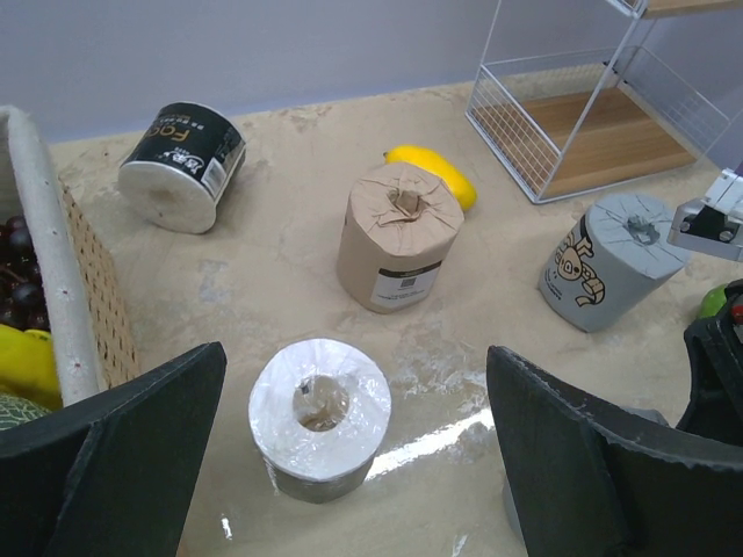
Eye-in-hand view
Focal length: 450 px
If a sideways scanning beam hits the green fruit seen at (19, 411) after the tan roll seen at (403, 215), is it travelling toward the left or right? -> Left
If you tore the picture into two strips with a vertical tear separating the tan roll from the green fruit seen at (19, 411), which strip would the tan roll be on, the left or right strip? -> Right
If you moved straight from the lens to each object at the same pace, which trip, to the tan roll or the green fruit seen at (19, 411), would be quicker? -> The green fruit
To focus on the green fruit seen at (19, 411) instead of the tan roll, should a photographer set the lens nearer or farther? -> Nearer
